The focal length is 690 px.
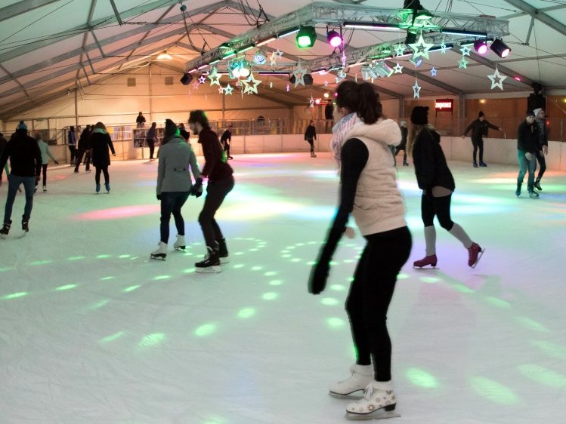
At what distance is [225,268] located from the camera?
20.2 ft

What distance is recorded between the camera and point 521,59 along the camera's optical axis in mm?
17811

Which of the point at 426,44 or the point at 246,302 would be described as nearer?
the point at 246,302

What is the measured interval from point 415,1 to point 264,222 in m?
5.64

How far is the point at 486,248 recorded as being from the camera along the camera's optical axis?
6826 millimetres

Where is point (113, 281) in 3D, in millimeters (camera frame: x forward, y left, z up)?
(5747, 1394, -570)

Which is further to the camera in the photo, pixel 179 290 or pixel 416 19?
pixel 416 19

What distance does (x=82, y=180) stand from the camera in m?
15.8

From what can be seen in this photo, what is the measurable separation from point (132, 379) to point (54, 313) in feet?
5.06

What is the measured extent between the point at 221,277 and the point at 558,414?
3360 millimetres

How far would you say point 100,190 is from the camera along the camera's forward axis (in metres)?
13.3

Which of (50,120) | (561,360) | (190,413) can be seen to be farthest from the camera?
(50,120)

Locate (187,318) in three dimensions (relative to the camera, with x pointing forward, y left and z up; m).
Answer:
(4.58, 0.63, -0.70)

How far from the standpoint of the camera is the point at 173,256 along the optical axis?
6.77 meters

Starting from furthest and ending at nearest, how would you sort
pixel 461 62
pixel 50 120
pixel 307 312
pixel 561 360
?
pixel 50 120, pixel 461 62, pixel 307 312, pixel 561 360

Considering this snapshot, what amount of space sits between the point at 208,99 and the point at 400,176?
1970cm

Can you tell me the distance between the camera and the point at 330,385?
3319mm

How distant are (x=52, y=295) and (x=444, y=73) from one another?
1869cm

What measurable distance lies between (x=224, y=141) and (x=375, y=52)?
6.44m

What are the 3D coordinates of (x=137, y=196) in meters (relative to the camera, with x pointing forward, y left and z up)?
(12.34, 2.58, 0.27)

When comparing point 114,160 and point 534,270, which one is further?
point 114,160

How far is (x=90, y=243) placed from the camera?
7.62m

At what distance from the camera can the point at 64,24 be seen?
13030mm
